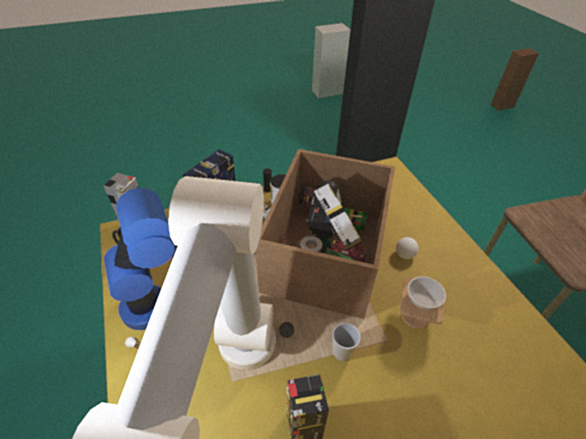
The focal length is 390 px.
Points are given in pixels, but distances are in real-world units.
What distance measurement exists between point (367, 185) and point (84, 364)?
1396 mm

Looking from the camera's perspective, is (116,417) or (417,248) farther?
(417,248)

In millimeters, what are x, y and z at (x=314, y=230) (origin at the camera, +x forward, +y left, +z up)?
(1133, -62, -33)

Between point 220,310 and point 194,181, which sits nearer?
point 194,181

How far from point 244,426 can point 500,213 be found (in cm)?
206.4

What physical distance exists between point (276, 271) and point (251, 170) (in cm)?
166.4

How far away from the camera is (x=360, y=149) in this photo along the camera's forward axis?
8.244ft

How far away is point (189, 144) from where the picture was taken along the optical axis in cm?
280.2

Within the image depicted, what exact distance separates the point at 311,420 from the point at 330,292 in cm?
34.0

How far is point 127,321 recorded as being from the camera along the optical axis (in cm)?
101.0

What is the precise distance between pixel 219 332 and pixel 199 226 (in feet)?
1.36

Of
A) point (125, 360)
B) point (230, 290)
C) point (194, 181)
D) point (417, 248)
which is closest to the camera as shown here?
point (194, 181)

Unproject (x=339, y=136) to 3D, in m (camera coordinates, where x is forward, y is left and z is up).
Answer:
(2.519, -0.295, 0.530)

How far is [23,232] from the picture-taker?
218.5cm

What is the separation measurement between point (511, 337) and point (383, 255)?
1.312 ft

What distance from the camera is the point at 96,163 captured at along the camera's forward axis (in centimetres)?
263.0

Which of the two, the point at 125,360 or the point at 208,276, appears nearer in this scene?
the point at 208,276

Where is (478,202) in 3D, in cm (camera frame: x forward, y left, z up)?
(242.0, -113.8, 10.4)

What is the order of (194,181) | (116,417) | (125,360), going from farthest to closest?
(125,360)
(194,181)
(116,417)

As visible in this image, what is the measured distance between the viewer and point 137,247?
0.83 m

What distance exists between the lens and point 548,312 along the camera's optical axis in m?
1.57

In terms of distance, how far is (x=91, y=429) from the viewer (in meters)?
0.44

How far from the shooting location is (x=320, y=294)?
104.1 cm
